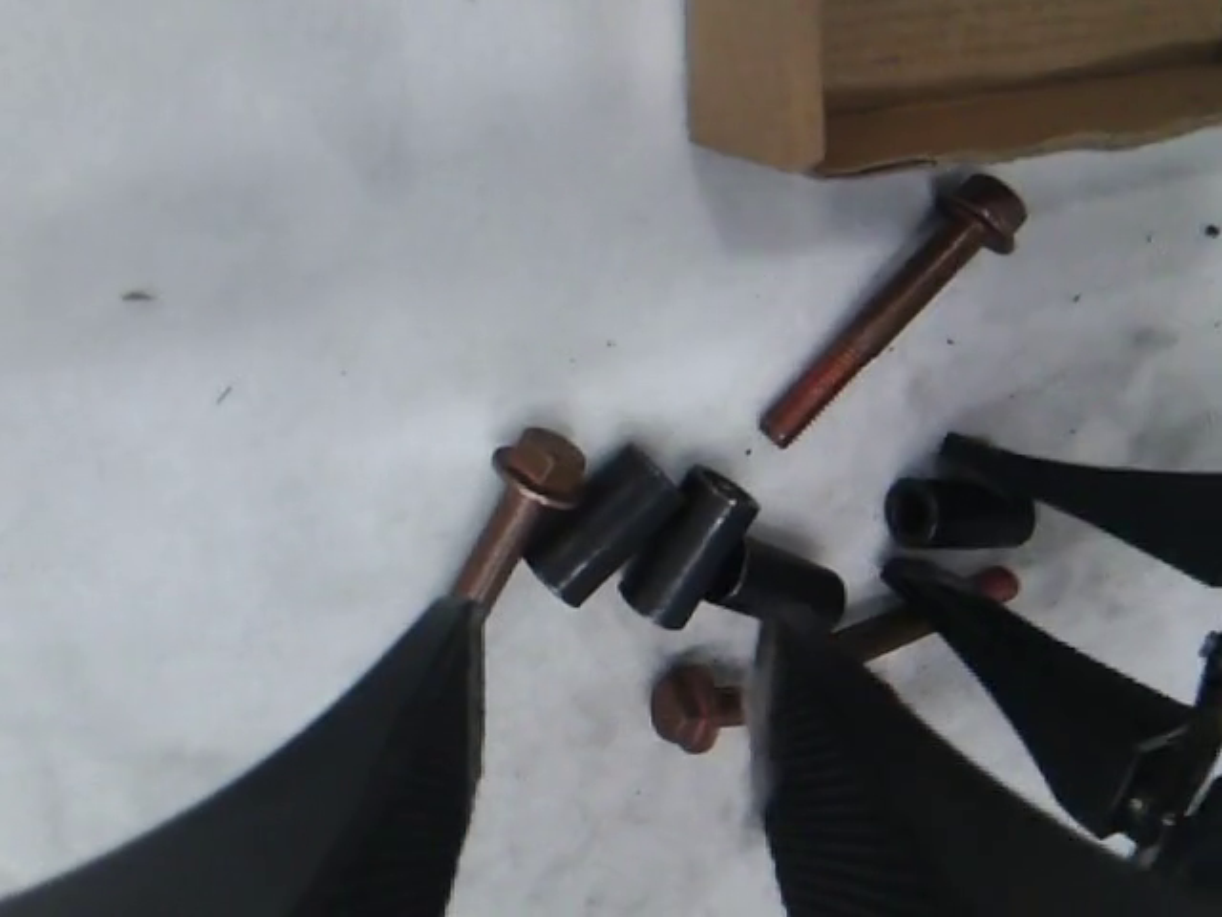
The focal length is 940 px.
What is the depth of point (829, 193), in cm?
20.2
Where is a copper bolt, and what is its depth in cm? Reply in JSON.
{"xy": [982, 211], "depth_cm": 19.8}
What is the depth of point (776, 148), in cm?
15.0
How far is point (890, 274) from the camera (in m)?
0.21
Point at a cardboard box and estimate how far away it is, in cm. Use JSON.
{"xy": [1012, 104], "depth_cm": 18.8}
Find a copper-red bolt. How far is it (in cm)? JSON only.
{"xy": [694, 707], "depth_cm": 22.4}
